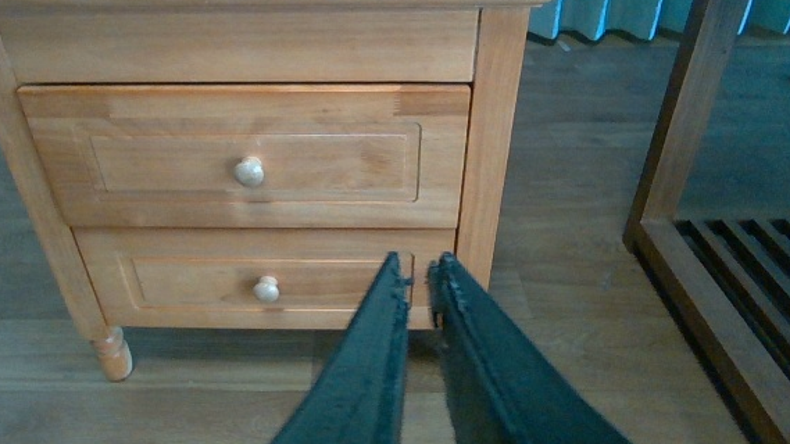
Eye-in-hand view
[request] Depth estimate for the drawer at <136, 156>, please. Report lengths in cm. Tell me briefly.
[reply] About 48.3 cm from the camera.
[request] The length of the drawer at <136, 156> is what in cm? Tell me briefly.
[reply] Looks like 37.1 cm.
